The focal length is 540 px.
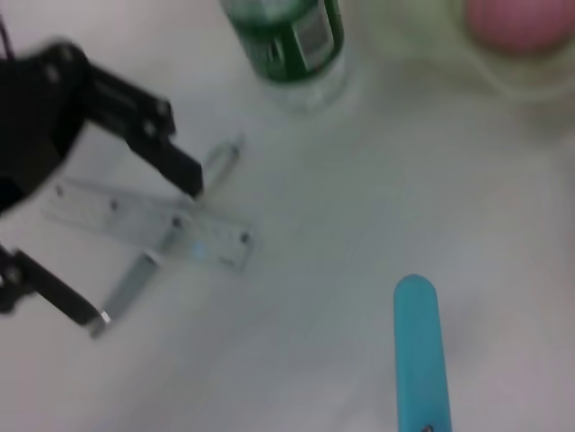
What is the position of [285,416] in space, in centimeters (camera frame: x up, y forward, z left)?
(-10.1, 27.7, 0.4)

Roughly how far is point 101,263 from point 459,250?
212 mm

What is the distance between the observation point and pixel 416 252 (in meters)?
0.290

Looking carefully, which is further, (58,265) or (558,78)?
(58,265)

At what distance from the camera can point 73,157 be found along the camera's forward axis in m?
0.375

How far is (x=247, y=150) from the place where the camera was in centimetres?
34.0

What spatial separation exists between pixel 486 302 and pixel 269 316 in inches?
4.43

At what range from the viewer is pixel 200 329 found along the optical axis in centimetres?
30.6

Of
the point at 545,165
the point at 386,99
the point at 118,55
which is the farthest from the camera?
the point at 118,55

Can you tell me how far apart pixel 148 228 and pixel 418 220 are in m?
0.163

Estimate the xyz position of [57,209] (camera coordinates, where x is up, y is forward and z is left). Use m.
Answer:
(0.005, 0.363, 0.156)

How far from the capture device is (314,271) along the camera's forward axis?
0.301m

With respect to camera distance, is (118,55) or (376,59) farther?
(118,55)

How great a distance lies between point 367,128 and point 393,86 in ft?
0.101

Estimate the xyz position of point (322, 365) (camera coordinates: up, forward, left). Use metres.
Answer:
(-0.077, 0.281, -0.015)

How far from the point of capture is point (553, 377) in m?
0.252

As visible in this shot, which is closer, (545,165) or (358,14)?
(545,165)

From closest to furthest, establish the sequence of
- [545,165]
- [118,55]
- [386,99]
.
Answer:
[545,165], [386,99], [118,55]

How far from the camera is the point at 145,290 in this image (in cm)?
32.4

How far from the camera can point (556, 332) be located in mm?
258

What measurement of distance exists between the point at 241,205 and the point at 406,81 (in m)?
0.124

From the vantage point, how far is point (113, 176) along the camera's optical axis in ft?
1.182

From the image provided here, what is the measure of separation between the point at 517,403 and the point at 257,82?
0.783 ft
